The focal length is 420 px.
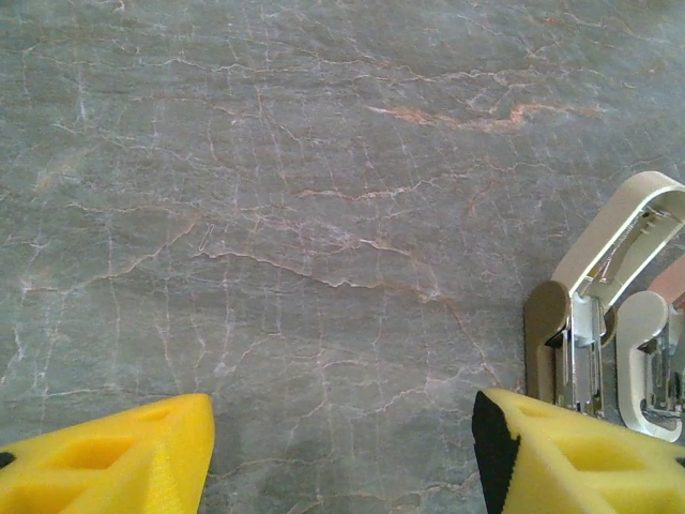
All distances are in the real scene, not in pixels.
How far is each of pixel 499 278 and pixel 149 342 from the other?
0.503 feet

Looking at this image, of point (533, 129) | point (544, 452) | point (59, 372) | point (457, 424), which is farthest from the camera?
point (533, 129)

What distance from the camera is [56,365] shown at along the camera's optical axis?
13.2 centimetres

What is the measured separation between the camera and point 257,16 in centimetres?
22.2

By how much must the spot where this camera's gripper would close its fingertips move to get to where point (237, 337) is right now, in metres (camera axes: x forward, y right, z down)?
(0.059, -0.038, -0.006)

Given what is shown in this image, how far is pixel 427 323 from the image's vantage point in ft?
0.585

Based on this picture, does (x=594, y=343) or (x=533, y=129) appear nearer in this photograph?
(x=594, y=343)

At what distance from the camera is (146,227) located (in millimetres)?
159

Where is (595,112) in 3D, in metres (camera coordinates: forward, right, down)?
(0.282, 0.174, -0.098)

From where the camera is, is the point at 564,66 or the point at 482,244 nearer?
the point at 482,244

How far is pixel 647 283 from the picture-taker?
0.752 feet

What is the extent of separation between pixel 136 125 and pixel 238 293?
84 millimetres

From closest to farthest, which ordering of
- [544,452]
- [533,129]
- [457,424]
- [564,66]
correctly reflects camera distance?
[544,452], [457,424], [533,129], [564,66]

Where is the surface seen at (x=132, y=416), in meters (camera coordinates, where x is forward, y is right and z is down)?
(0.079, -0.039, 0.030)

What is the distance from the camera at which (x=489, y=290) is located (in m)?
0.195

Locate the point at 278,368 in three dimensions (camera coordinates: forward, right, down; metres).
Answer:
(0.153, -0.021, 0.040)

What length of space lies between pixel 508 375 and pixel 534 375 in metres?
0.010

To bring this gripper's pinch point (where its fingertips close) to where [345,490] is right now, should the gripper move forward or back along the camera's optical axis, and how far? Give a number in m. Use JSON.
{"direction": "forward", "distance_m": 0.049}

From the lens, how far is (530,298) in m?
0.193

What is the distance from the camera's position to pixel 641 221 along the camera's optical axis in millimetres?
161

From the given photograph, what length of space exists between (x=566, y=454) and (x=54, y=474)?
8.0 cm

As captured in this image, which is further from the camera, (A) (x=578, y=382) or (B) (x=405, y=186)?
(B) (x=405, y=186)

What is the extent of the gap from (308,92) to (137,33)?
0.083 m

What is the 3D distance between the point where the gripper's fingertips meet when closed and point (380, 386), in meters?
0.071

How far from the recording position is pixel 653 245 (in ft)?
0.543

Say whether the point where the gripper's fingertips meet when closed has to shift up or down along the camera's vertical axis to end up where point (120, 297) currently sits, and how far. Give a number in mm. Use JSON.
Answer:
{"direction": "up", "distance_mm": 21}

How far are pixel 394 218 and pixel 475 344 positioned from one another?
0.066 meters
